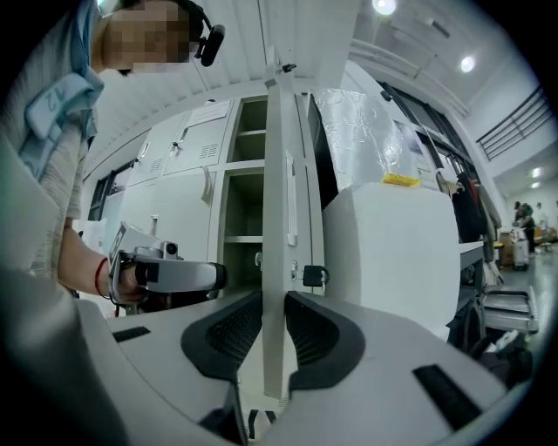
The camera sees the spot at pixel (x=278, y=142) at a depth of 12 cm.
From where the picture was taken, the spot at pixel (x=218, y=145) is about 42 cm away.
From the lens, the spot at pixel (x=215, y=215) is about 36 cm away.
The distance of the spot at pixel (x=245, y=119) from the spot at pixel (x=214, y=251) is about 66 cm.
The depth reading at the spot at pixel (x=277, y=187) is 12 cm.
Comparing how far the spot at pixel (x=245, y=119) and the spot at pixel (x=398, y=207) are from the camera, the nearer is the spot at pixel (x=398, y=207).
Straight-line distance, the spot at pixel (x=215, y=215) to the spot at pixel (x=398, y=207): 51 cm.
